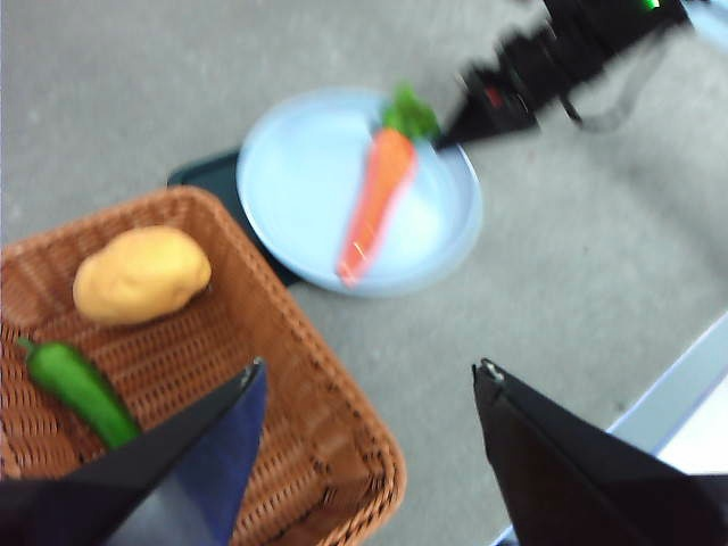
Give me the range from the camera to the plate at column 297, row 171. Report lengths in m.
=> 0.521 meters
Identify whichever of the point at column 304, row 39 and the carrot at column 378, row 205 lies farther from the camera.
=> the point at column 304, row 39
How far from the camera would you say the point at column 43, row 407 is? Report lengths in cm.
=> 33.9 centimeters
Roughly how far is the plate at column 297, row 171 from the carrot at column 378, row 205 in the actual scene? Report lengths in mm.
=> 95 millimeters
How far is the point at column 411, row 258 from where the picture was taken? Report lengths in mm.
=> 476 millimeters
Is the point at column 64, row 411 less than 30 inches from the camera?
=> yes
